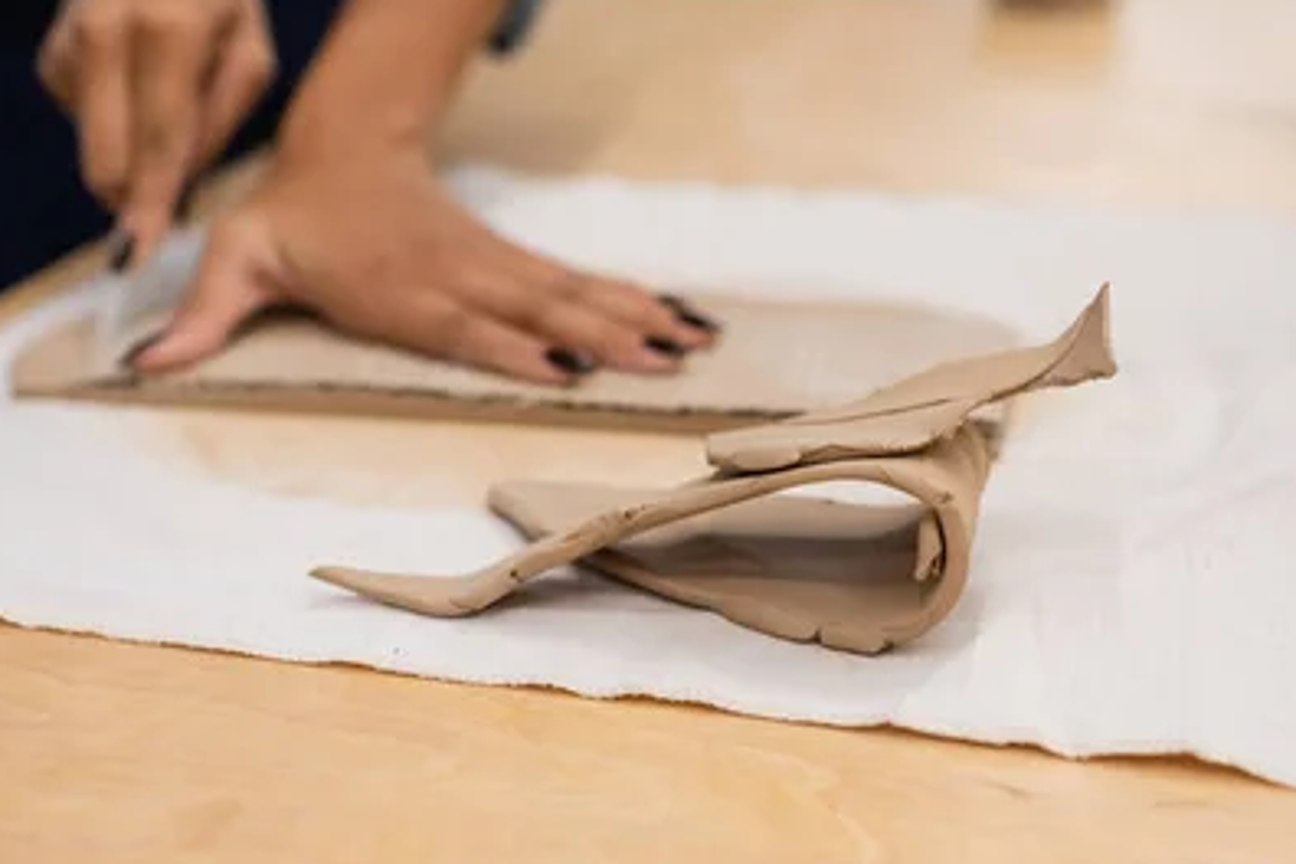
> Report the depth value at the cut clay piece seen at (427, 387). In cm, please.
Around 98.3 centimetres.
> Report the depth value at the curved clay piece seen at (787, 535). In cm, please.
Around 86.2 centimetres.
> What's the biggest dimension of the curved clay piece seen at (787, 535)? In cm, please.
About 23.6 centimetres, I think.
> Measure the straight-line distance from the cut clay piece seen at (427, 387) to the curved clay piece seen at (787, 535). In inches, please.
Around 6.8 inches.
